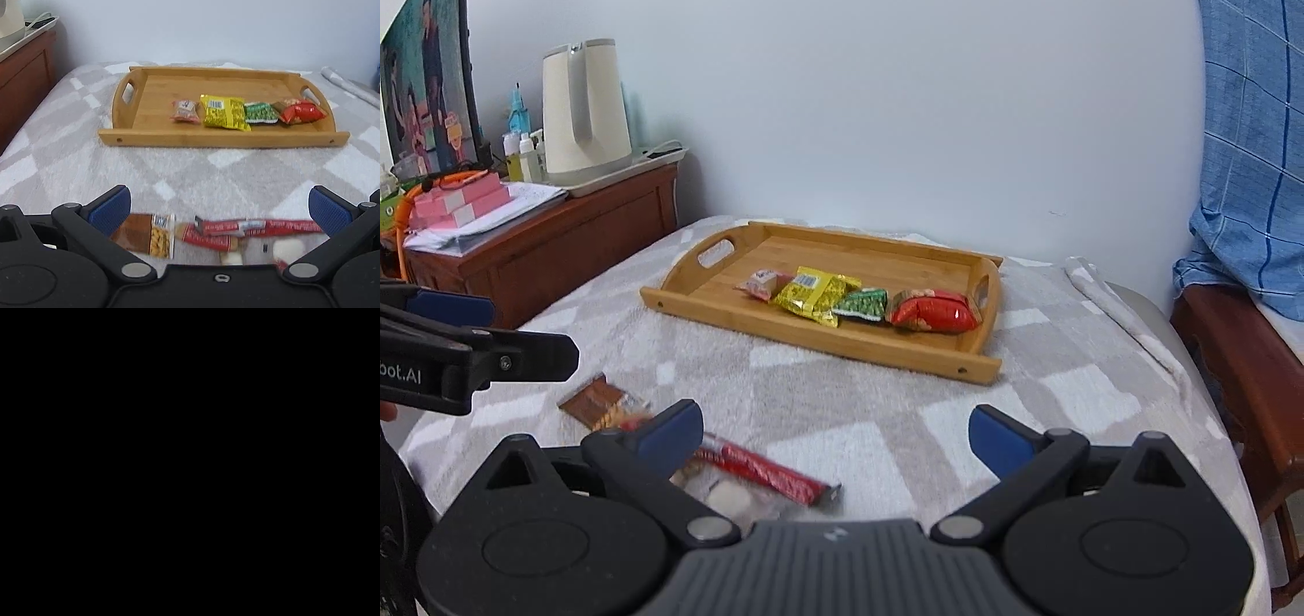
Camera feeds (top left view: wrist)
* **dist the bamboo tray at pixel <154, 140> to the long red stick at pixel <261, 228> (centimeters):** 19.5
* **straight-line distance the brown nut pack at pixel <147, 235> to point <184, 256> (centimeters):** 4.5
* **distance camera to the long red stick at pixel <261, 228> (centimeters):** 29.3
